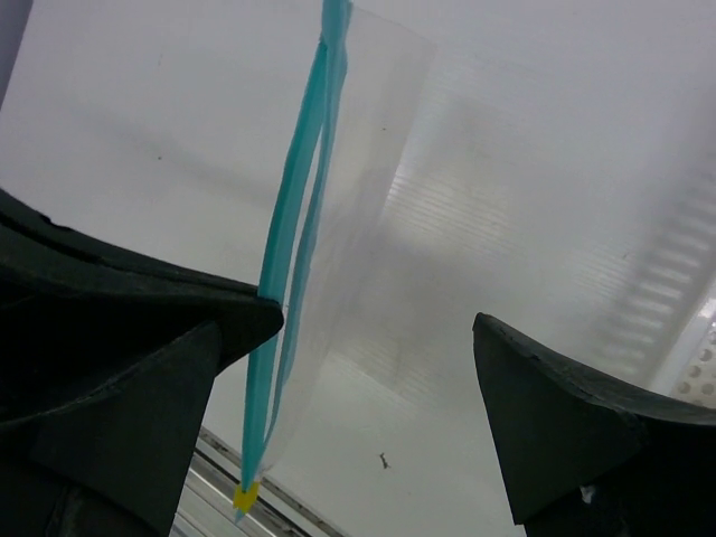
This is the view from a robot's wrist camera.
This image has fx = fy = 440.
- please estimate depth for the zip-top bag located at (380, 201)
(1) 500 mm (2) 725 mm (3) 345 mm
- (3)
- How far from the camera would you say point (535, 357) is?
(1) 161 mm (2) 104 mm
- (2)
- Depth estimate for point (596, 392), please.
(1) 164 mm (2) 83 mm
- (2)
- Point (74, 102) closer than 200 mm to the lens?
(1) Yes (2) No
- (2)
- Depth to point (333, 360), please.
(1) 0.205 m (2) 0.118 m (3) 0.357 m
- (3)
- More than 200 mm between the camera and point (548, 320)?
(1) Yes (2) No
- (1)
